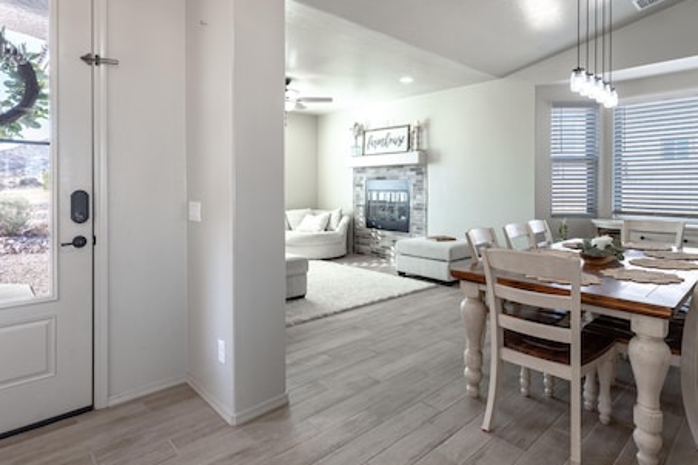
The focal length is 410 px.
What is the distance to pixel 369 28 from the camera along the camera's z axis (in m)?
3.63

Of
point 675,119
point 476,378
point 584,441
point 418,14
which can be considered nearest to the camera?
point 584,441

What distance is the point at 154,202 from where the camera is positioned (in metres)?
2.54

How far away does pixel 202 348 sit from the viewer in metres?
2.56

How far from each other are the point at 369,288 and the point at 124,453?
3.33m

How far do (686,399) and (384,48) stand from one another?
12.1ft

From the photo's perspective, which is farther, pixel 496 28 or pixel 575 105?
pixel 575 105

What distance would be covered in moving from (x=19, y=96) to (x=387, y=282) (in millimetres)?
4186

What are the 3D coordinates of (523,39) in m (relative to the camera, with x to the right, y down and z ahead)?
(1.85, -2.06, 4.19)

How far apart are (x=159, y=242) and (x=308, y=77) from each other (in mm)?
3572

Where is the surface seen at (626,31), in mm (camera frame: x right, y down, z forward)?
(2995, -2178, 4232)

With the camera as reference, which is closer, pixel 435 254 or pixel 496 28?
pixel 496 28

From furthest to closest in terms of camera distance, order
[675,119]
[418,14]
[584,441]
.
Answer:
[675,119]
[418,14]
[584,441]

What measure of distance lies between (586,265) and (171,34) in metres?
2.99

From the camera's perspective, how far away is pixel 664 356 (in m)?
1.83

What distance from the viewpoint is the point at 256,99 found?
7.27 ft

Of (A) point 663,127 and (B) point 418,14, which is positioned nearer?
(B) point 418,14

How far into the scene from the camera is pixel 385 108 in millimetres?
6895

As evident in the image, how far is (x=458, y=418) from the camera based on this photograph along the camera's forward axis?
233 centimetres

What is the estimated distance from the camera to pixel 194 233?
2.58 m

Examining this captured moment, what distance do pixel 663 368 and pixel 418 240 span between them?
3895 millimetres

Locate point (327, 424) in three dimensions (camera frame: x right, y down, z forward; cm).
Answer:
(-11, 101, 228)

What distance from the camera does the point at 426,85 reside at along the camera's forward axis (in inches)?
225
